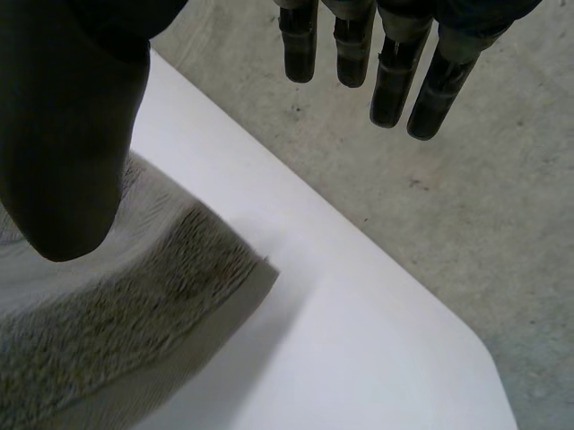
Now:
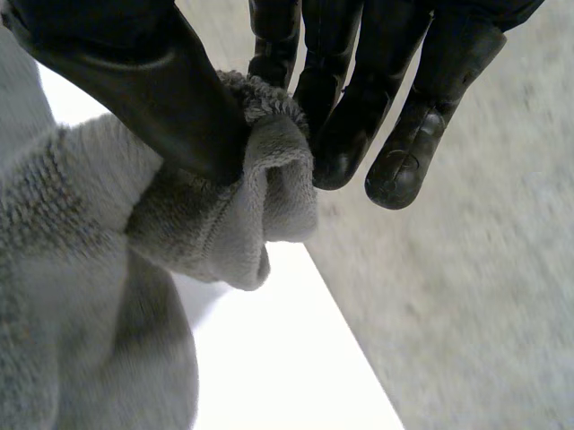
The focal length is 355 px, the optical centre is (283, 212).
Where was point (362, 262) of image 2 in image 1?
[347, 152]
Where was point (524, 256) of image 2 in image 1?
[514, 71]
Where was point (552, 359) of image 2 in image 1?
out of view
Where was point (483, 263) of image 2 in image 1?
[474, 98]
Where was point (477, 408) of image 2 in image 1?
[519, 258]
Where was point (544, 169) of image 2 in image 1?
out of view
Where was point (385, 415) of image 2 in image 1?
[425, 300]
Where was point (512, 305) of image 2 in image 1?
[519, 131]
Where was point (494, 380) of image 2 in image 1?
[527, 220]
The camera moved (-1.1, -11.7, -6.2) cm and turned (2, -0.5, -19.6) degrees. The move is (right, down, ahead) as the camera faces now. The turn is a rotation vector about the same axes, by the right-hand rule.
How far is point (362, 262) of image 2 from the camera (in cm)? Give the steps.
In image 1: (347, 152)
Lens distortion: small
Without the rotation = (347, 152) rotated by (-2, 0.5, 19.6) degrees = (364, 190)
Parallax in y = 190 - 262 = -72 px
Pixels from centre = 190 - 212 = -22 px
Depth = (focal length * move down - pixels from centre * move ahead) / parallax = (355 * (-11.7) - (-22) * (-6.2)) / (-72) = (-4153.5 - 136.4) / (-72) = -4289.9 / (-72) = 59.6 cm
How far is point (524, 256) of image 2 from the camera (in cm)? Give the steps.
In image 1: (514, 71)
Lens distortion: small
Without the rotation = (514, 71) rotated by (-2, 0.5, 19.6) degrees = (548, 169)
Parallax in y = 169 - 256 = -87 px
Pixels from centre = 169 - 212 = -43 px
Depth = (focal length * move down - pixels from centre * move ahead) / parallax = (355 * (-11.7) - (-43) * (-6.2)) / (-87) = (-4153.5 - 266.6) / (-87) = -4420.1 / (-87) = 50.8 cm
